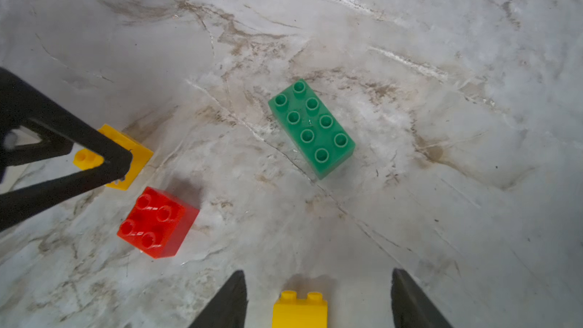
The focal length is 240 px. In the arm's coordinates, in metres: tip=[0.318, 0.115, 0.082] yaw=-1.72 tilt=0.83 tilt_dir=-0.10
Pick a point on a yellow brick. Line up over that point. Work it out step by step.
Yellow brick: at (299, 316)
Spot straight below the gripper: (327, 267)
Gap right in the picture ~ -0.016 m
Gap up in the picture ~ -0.023 m
Picture right, in the arm's axes = (cos(yaw), sin(yaw)) = (cos(-1.72), sin(-1.72)) = (-0.149, -0.989)
Picture up, in the arm's axes = (-sin(yaw), cos(yaw)) = (0.989, -0.149)
Move = gap right * picture right + gap up * picture up = -0.016 * (-0.149, -0.989) + (-0.023) * (0.989, -0.149) = (-0.020, 0.019) m
Target = tip + move = (0.318, 0.115) + (-0.020, 0.019) = (0.298, 0.134) m
Length of the move = sqrt((-0.020)**2 + 0.019**2) = 0.028 m
Lined up to begin with (within 0.02 m)? 0.028 >= 0.02, so no
